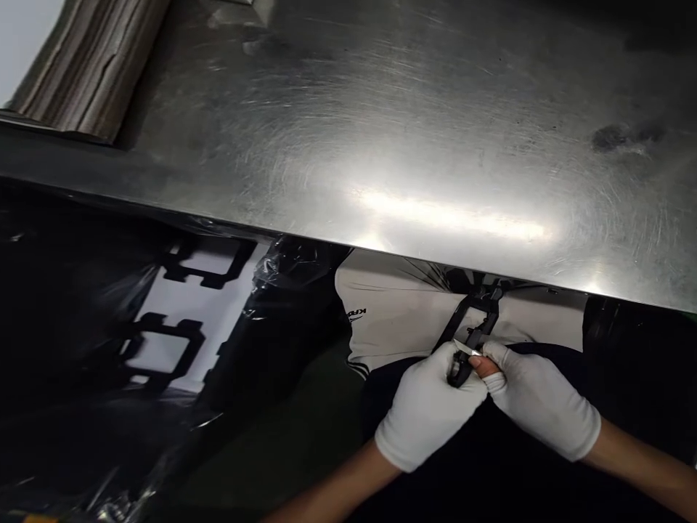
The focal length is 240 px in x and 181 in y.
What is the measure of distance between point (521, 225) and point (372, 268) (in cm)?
26.0

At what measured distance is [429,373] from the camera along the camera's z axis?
0.24 meters

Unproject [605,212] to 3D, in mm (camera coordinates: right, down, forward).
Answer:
(241, -68, 157)

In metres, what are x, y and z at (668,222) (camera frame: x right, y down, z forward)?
(0.314, -0.057, 0.130)

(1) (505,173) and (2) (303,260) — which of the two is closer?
(1) (505,173)

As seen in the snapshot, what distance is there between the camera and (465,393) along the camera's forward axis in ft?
0.69

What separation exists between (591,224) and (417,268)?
274mm

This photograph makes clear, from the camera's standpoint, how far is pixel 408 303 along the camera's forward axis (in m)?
0.38

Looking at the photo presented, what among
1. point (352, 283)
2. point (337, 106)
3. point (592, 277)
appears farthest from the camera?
point (352, 283)

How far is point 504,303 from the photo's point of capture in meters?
0.32

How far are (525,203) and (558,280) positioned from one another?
0.361 feet

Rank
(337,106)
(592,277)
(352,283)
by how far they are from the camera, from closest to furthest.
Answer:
(592,277), (337,106), (352,283)

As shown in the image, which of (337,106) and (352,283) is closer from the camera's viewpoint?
(337,106)

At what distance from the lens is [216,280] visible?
73.5 centimetres

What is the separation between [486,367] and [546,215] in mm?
221

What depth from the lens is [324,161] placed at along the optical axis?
260 millimetres

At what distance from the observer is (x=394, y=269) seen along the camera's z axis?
15.72 inches

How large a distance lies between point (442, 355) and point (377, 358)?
0.16m

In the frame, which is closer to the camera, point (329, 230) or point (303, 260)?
point (329, 230)

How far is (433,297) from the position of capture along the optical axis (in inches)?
14.47

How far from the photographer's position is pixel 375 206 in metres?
0.24

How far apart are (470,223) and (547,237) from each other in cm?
8.1

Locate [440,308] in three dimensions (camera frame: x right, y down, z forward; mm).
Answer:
(129, 101, 362)
